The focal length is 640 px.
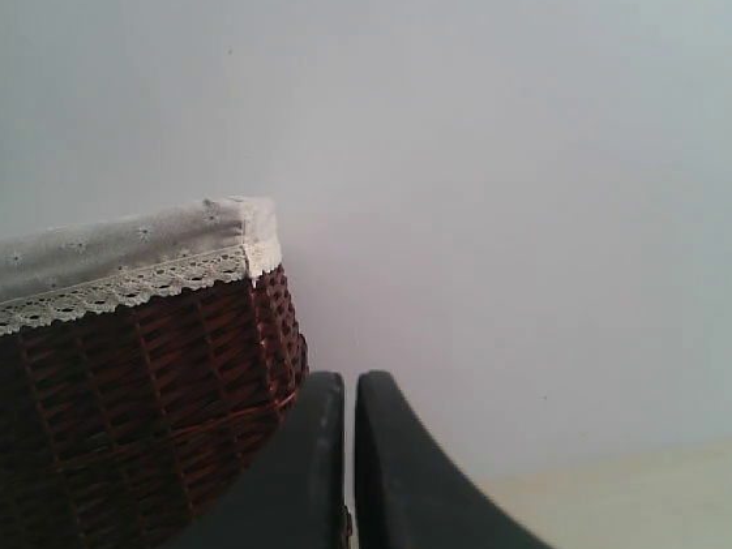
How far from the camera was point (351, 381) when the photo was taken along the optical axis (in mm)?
694

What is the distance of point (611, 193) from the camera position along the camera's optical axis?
652mm

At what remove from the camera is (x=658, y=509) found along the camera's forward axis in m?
0.599

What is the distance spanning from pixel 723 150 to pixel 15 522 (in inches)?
27.71

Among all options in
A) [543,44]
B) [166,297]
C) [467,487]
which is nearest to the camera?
[467,487]

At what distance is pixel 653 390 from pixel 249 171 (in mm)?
475

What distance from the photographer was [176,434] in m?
0.490

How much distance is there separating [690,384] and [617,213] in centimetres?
19.5

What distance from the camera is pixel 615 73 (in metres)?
0.630

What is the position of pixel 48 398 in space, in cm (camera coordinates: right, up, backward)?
(-23.6, -9.2, -48.0)

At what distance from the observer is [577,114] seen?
638 mm

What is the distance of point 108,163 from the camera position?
2.147 ft

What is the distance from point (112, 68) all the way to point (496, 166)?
1.312 ft

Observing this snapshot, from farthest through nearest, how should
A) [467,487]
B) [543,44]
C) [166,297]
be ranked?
1. [543,44]
2. [166,297]
3. [467,487]

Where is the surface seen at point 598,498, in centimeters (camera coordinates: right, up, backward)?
(22.0, -21.2, -63.7)

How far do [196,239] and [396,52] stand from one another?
0.973 ft

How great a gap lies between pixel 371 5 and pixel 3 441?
0.496 m

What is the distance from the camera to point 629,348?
26.84 inches

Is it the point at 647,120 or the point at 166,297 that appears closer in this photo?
the point at 166,297

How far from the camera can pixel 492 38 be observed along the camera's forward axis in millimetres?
625

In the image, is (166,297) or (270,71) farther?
(270,71)

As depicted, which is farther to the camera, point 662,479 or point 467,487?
point 662,479

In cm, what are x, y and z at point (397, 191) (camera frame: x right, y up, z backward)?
(3.2, 8.6, -65.5)
